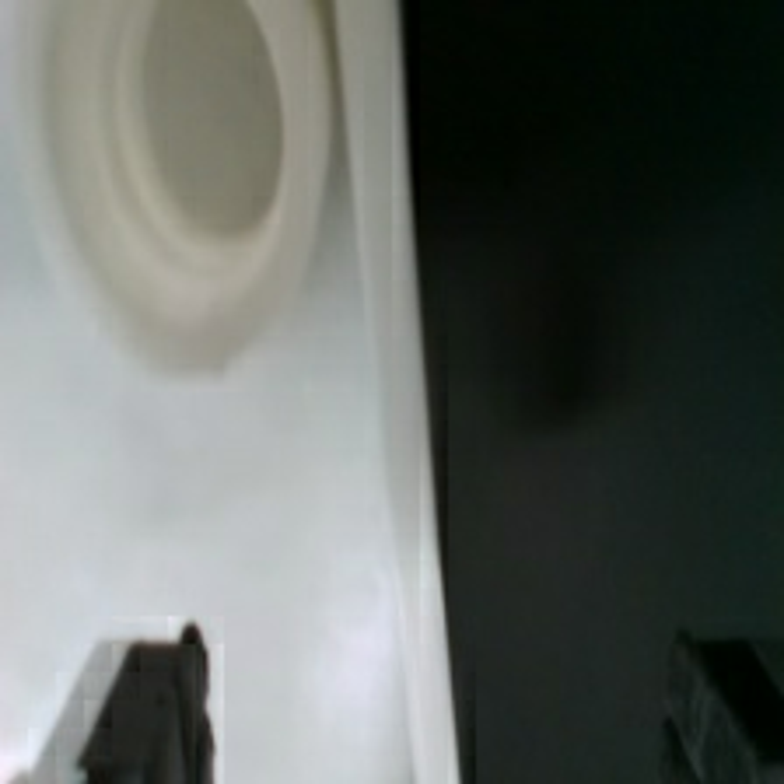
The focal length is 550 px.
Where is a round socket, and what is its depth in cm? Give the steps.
Pixel: (194, 159)
Edge pixels: (29, 185), (323, 185)
Size in pixels = 323 - 29 = 294 px
Actual size ~ 4.8 cm
Depth = focal length * actual size / size in pixels = 550 * 4.8 / 294 = 9.0 cm
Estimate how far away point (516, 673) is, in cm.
12.3
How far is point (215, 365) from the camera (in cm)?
9.9
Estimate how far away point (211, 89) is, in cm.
9.1
